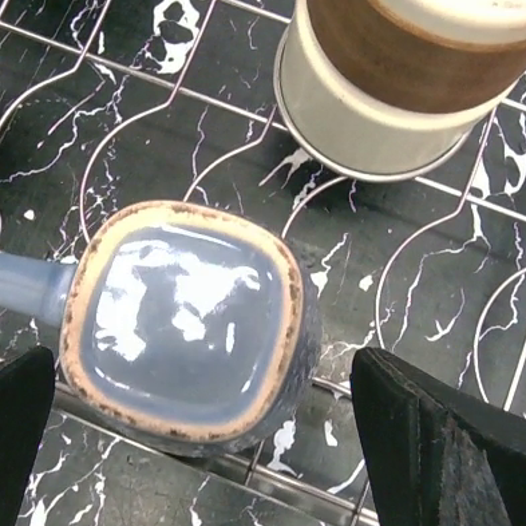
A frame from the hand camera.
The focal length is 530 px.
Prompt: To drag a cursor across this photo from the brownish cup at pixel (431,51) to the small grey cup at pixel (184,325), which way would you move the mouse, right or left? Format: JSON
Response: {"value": "left"}

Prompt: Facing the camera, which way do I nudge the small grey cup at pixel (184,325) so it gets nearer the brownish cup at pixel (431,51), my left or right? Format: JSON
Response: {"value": "left"}

